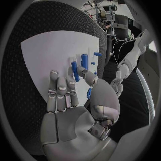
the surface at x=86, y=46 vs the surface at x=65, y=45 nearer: the surface at x=65, y=45
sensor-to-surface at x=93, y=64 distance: 0.237 meters
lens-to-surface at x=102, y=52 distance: 0.402 meters
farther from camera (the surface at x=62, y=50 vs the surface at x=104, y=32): the surface at x=104, y=32
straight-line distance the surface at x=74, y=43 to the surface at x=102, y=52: 0.393 meters
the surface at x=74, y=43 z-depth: 0.132 meters
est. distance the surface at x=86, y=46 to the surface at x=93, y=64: 0.090 meters
